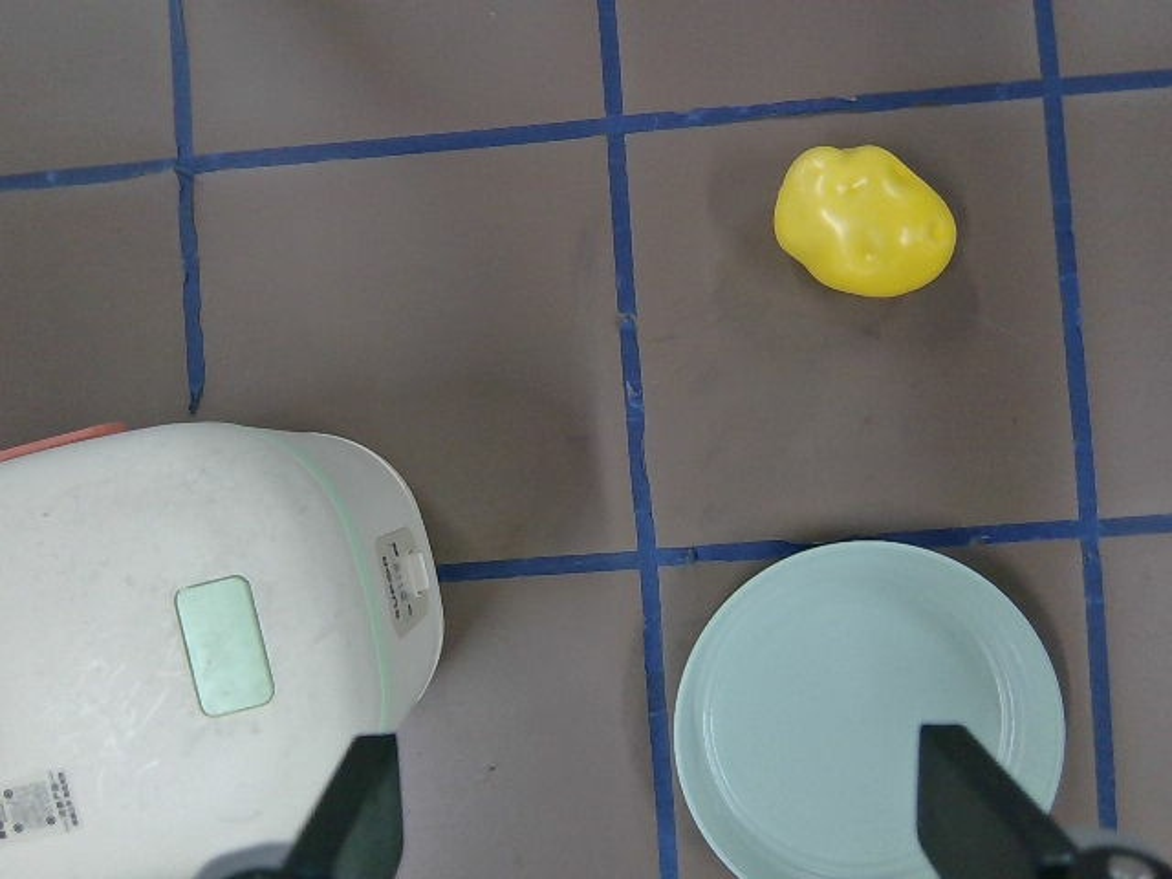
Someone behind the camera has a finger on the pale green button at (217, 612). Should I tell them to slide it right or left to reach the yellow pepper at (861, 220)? right
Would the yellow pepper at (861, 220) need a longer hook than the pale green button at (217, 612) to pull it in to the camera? yes
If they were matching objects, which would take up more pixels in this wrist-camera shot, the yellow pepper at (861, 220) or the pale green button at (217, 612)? the pale green button
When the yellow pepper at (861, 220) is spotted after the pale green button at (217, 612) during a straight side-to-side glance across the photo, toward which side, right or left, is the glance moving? right
